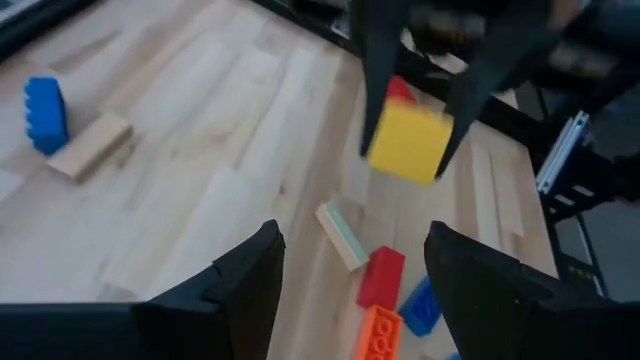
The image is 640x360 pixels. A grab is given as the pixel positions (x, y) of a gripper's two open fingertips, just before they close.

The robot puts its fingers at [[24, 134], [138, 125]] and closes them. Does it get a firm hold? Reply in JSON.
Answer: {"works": true}

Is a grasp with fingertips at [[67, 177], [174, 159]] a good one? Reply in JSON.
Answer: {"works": false, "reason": "finger_hits_object"}

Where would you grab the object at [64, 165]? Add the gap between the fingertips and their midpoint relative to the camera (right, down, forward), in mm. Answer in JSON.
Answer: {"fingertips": [[22, 156], [103, 109]], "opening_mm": 80, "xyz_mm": [-237, -48, 296]}

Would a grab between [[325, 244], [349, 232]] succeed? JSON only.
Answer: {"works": true}

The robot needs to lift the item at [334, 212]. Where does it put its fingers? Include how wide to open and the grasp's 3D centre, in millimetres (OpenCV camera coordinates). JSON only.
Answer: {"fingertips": [[325, 267], [363, 237]], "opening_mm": 62, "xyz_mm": [24, 74, 346]}

